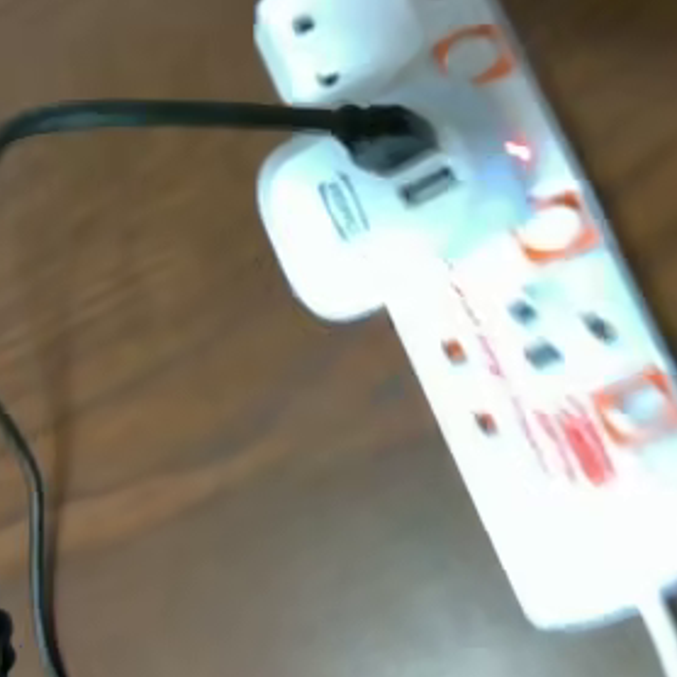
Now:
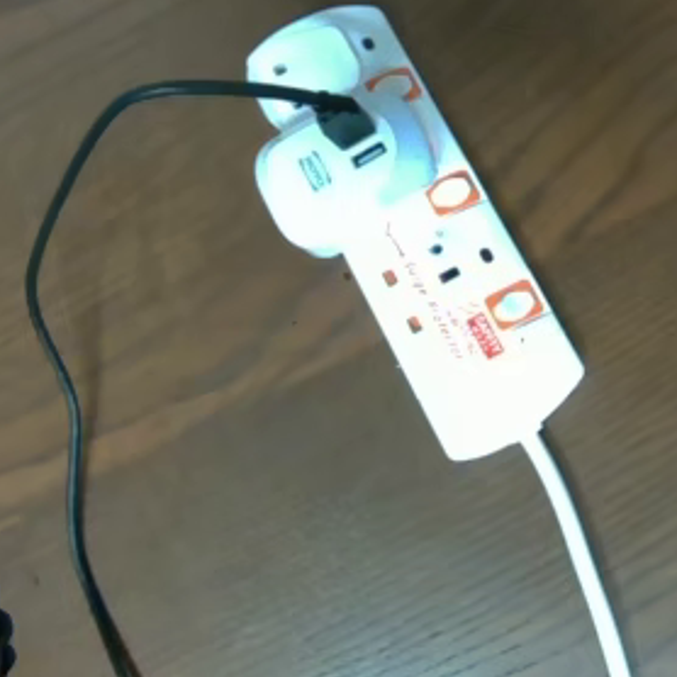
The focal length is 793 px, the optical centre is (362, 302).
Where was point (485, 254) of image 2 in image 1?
[599, 328]
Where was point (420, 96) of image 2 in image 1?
[509, 72]
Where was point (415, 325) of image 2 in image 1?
[488, 425]
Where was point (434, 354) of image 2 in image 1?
[513, 470]
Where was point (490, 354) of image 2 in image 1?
[597, 479]
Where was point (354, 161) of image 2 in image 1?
[404, 196]
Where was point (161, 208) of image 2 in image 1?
[149, 207]
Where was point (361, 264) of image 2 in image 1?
[412, 328]
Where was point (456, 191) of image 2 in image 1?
[559, 226]
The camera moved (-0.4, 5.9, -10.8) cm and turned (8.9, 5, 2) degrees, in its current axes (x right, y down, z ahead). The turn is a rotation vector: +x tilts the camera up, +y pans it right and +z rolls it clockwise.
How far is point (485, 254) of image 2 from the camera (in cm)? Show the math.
Same point in image 1: (599, 328)
Lens distortion: small
With the camera's turn undone = (599, 328) rotated by (-8.9, -5, -2) degrees = (531, 444)
Shift in y = 444 - 254 = 190 px
Pixels from centre = 444 - 302 = 142 px
Depth = (focal length * move down - pixels from centre * move ahead) / shift = (793 * 5.9 - 142 * (-10.8)) / 190 = (4678.7 - (-1533.6)) / 190 = 6212.3 / 190 = 32.7 cm
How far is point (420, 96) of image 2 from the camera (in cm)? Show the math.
Same point in image 1: (509, 72)
Lens distortion: small
With the camera's turn undone = (509, 72) rotated by (-8.9, -5, -2) degrees = (429, 199)
Shift in y = 199 - 96 = 103 px
Pixels from centre = 199 - 302 = -103 px
Depth = (focal length * move down - pixels from centre * move ahead) / shift = (793 * 5.9 - (-103) * (-10.8)) / 103 = (4678.7 - 1112.4) / 103 = 3566.3 / 103 = 34.6 cm
